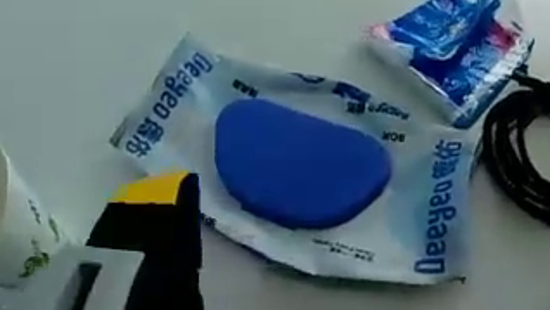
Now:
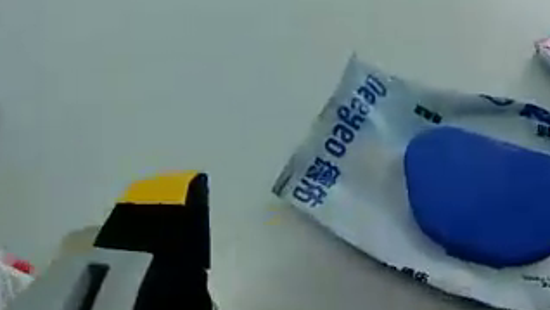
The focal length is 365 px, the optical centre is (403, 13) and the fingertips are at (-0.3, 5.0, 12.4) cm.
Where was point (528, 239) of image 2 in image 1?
[323, 205]
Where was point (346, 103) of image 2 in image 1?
[173, 74]
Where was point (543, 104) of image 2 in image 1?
[357, 83]
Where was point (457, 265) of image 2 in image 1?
[249, 219]
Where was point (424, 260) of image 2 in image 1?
[217, 209]
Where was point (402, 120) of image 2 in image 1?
[223, 93]
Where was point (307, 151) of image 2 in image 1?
[138, 112]
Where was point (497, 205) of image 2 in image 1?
[292, 169]
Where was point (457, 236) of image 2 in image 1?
[251, 192]
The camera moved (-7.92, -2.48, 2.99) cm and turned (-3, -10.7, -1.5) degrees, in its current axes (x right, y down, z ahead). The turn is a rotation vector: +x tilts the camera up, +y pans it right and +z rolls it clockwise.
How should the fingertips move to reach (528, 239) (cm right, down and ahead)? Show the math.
In image 1: (323, 205)
Lens distortion: too large to triangulate
Depth by eye ≈ 15.4 cm
Right of the camera ≈ 6.4 cm
Down from the camera ≈ 11.7 cm
From the fingertips = (right, down, depth) - fingertips = (6.4, 11.7, 15.4) - (-0.3, 5.0, 12.4) = (6.7, 6.7, 3.0) cm
Between the fingers? no
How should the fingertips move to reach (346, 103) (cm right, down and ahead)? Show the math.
In image 1: (173, 74)
Lens distortion: too large to triangulate
Depth by eye ≈ 19.8 cm
Right of the camera ≈ -3.2 cm
Down from the camera ≈ 5.0 cm
From the fingertips = (right, down, depth) - fingertips = (-3.2, 5.0, 19.8) - (-0.3, 5.0, 12.4) = (-2.9, 0.0, 7.4) cm
Between the fingers? no
